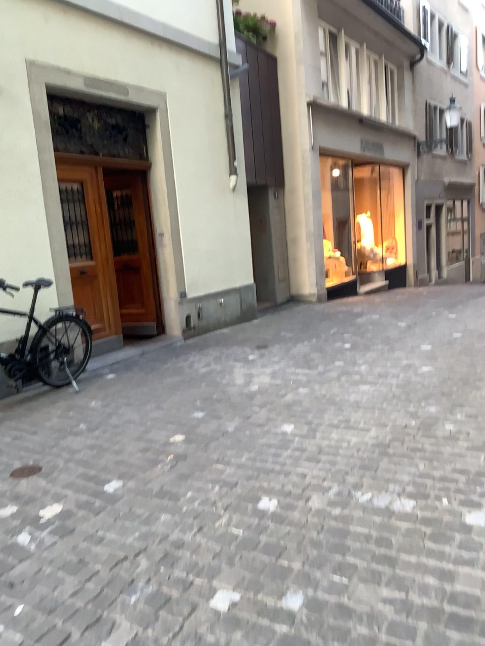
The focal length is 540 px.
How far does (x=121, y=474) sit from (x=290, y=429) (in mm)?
1159

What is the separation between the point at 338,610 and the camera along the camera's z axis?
1.86m

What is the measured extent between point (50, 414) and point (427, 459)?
2.86m

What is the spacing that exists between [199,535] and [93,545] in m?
0.49

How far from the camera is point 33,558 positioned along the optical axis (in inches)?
94.2

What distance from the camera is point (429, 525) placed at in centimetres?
231

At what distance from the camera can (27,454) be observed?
11.6 feet

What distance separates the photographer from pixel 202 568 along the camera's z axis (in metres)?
2.19

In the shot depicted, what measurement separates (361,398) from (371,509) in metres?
1.71

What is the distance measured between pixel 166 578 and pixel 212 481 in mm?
832

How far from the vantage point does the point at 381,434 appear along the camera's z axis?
11.1 feet

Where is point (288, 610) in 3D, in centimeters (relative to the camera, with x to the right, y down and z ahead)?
(16, 103, 188)

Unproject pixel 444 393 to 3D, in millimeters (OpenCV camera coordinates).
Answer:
(1515, 580, 4004)

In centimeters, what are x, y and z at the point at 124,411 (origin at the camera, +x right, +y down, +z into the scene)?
(-92, 75, 422)

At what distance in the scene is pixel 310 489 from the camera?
2.75 m

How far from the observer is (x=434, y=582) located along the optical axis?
1.95 m

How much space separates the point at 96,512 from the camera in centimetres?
274
